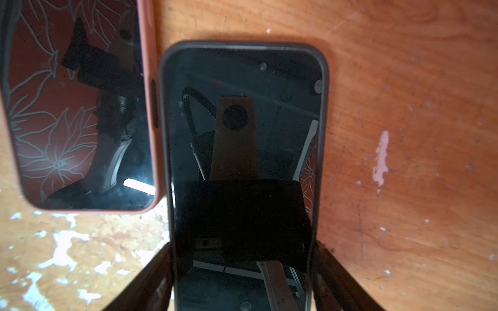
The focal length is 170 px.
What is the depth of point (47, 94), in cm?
8.2
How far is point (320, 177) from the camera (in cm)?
9.0
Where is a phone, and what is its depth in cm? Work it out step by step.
Pixel: (225, 239)
Opposite edges: (165, 176), (320, 176)
Span in pixels = 320 − 165 = 155 px
Physical span ≈ 7.9 cm
Distance from the camera = focal length × physical span / span in pixels = 170 × 7.9 / 155 = 8.7 cm
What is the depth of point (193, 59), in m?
0.081
